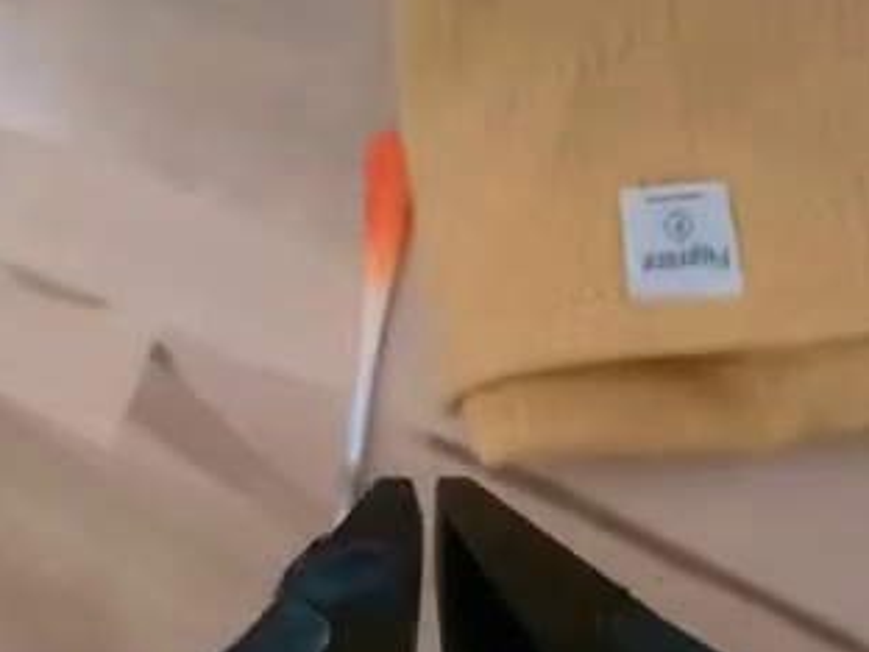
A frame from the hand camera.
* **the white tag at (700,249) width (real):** 0.03 meters.
